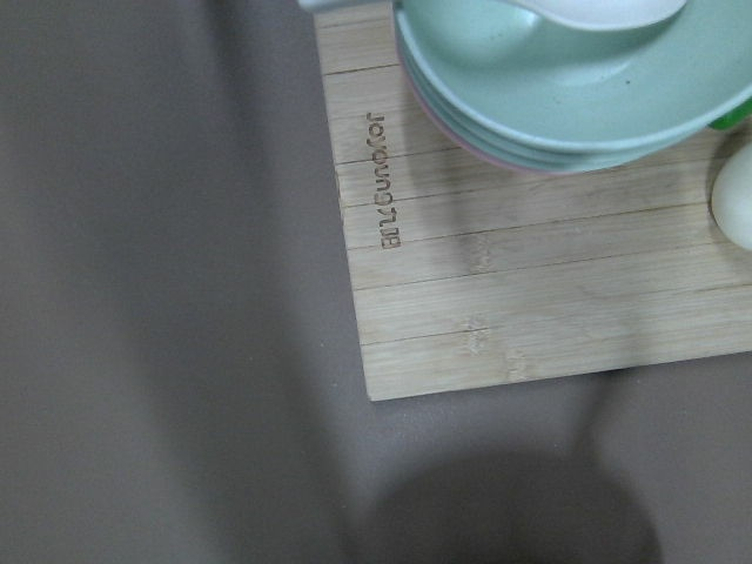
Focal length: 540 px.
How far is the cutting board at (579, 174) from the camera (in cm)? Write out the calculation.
Actual span ≈ 20.4 cm
Edges: (341, 207), (728, 155)
Apparent span = √((728 − 341)² + (207 − 155)²) = 390 px
Distance = focal length × actual span / apparent span = 540 × 20.4 / 390 = 28.2 cm
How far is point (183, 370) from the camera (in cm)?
31.6
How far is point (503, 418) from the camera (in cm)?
32.1
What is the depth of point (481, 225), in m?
0.287
